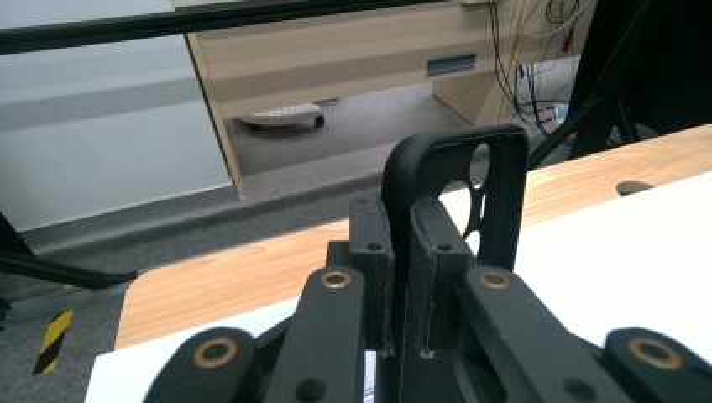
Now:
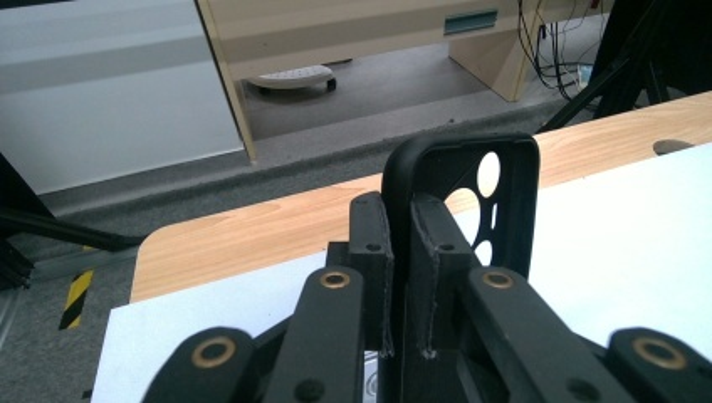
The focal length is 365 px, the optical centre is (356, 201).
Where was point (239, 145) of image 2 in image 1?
[227, 180]
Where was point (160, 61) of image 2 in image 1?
[151, 100]
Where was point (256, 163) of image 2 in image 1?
[244, 198]
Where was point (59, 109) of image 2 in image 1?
[48, 147]
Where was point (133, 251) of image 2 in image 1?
[116, 289]
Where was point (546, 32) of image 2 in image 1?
[523, 73]
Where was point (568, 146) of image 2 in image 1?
[539, 188]
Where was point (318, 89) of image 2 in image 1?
[306, 126]
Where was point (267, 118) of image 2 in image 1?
[256, 153]
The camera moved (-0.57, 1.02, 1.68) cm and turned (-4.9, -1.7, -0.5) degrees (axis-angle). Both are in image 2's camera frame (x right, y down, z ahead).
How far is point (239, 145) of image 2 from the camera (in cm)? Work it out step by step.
In image 1: (227, 180)
Lens distortion: small
Corrected for the turn = (227, 180) rotated by (4.9, 1.7, 0.5) degrees = (238, 148)
Shift in y = 148 - 145 = 3 px, too small to triangulate
Depth ≈ 135.5 cm
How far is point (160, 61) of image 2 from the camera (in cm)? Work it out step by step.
In image 1: (151, 100)
Lens distortion: small
Corrected for the turn = (151, 100) rotated by (4.9, 1.7, 0.5) degrees = (161, 66)
Shift in y = 66 - 61 = 5 px, too small to triangulate
Depth ≈ 108.0 cm
